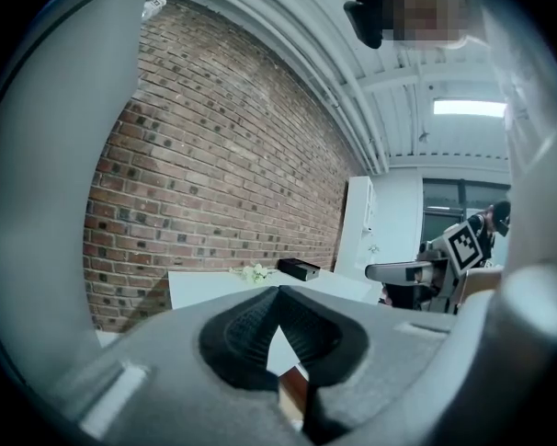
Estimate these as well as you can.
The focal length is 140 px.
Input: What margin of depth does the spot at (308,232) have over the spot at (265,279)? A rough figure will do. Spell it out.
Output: Forty-nine centimetres
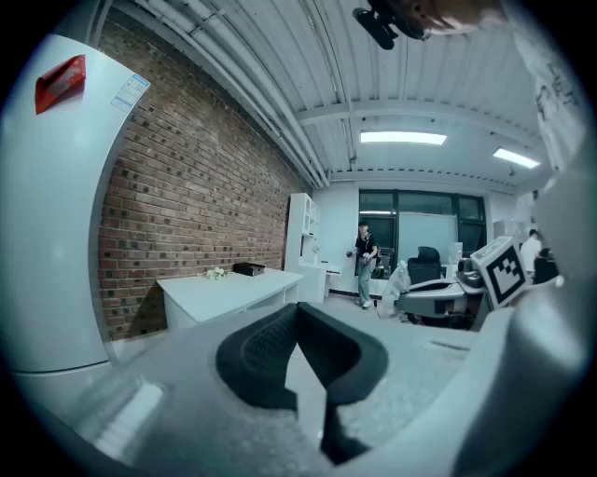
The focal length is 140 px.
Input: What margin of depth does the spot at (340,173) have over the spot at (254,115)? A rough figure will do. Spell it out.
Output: One hundred ninety-five centimetres
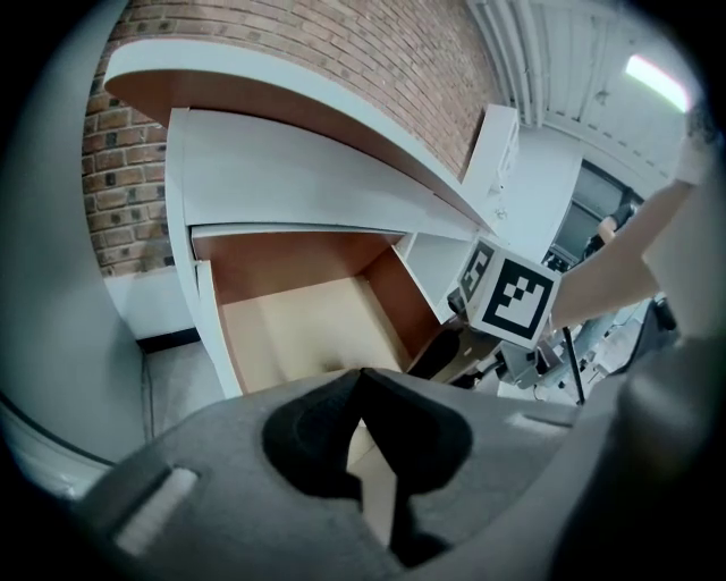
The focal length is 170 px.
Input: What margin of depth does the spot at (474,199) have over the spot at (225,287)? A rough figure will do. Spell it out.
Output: One hundred eleven centimetres
